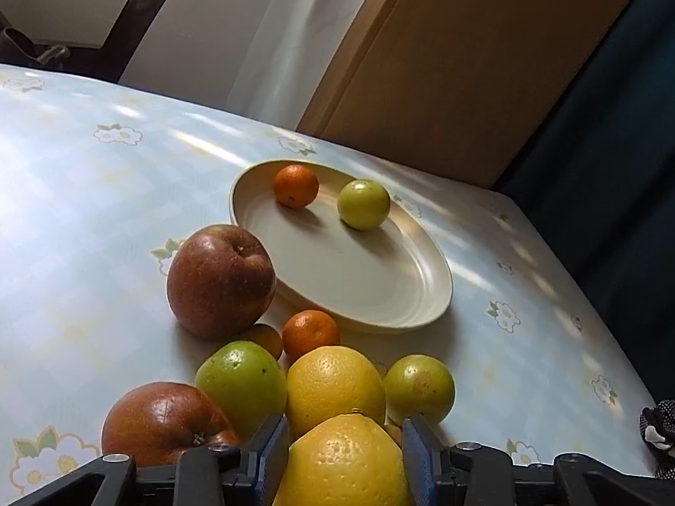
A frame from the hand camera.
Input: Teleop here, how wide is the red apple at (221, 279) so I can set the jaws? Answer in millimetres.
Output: 64
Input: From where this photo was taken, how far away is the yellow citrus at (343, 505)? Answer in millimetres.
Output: 138
